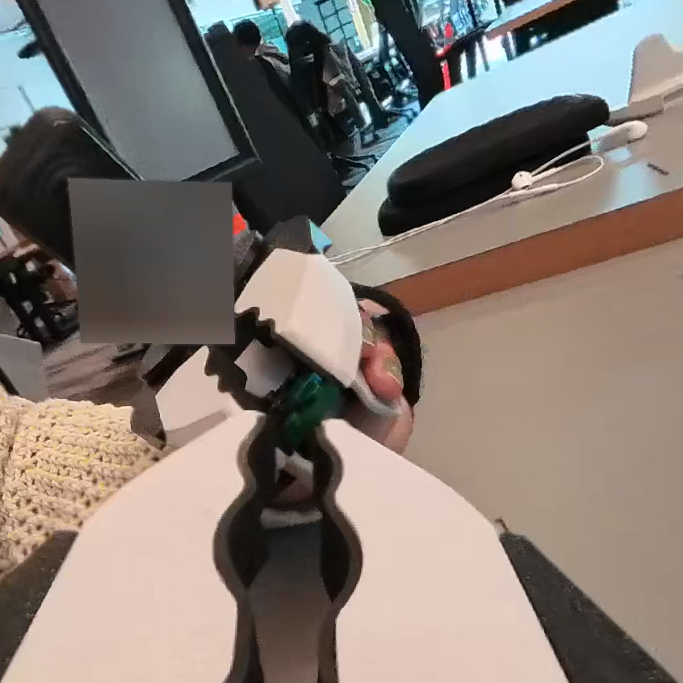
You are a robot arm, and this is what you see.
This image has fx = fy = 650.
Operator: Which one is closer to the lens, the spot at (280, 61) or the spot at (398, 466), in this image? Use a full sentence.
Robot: The spot at (280, 61) and the spot at (398, 466) differ in depth, and the closer of them is the spot at (398, 466).
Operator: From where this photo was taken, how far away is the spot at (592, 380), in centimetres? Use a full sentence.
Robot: Along the camera's viewing axis, the spot at (592, 380) is 33.1 centimeters out.
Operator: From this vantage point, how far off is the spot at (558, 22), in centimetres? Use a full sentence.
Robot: The spot at (558, 22) lies at roughly 273.7 centimeters from the camera.
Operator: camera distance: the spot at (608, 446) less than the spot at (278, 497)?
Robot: no
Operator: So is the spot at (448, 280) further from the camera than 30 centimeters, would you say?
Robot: yes
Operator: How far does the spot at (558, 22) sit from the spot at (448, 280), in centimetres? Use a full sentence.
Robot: The distance of the spot at (448, 280) from the spot at (558, 22) is about 258.3 centimeters.
